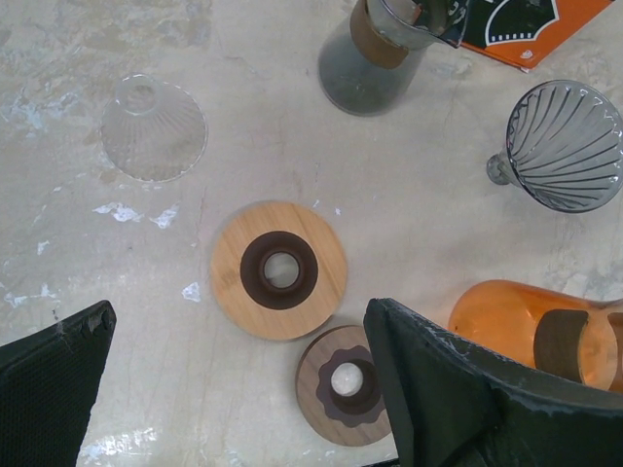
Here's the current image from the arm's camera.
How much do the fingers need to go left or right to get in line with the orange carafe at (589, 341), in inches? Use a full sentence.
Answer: Centering the tool tip on the orange carafe at (589, 341) calls for a sideways translation of 7.5 in to the right.
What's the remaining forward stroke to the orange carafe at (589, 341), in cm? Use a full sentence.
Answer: Along where the gripper points, the separation between its tips and the orange carafe at (589, 341) is 3.5 cm.
